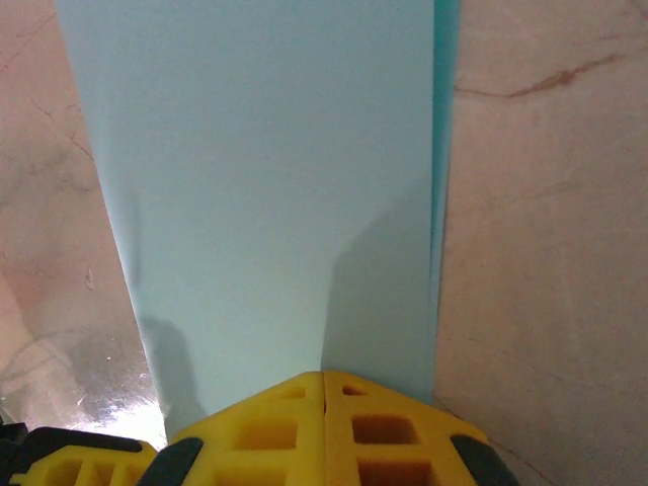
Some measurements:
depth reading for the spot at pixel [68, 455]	14 centimetres
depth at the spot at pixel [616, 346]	6 centimetres
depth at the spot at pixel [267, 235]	9 centimetres
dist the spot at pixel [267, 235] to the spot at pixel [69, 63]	9 centimetres
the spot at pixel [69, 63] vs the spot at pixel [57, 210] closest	The spot at pixel [69, 63]
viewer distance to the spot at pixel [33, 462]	13 centimetres
